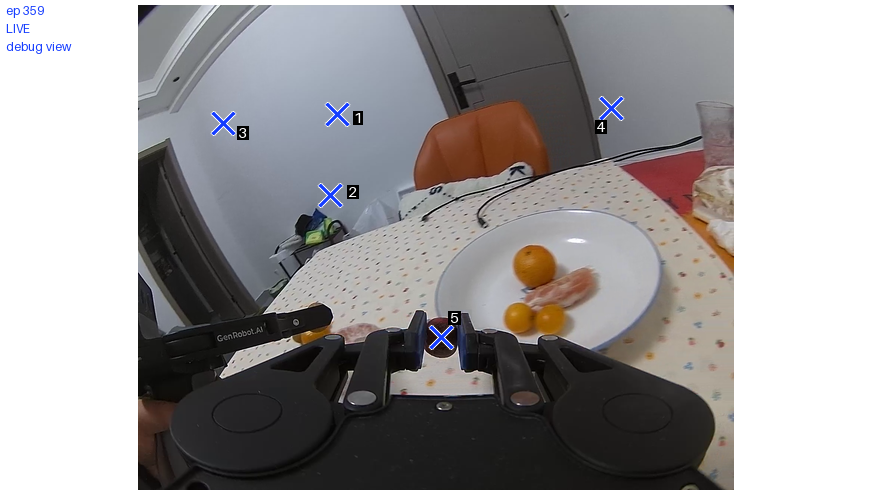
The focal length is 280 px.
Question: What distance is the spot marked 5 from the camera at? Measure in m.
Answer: 0.12

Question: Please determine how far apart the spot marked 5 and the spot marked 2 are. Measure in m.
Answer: 1.99

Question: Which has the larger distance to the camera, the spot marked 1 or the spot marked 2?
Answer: spot marked 2

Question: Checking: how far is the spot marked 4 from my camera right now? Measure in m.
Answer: 1.12

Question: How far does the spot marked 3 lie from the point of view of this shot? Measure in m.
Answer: 1.58

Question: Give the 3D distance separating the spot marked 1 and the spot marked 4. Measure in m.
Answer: 1.65

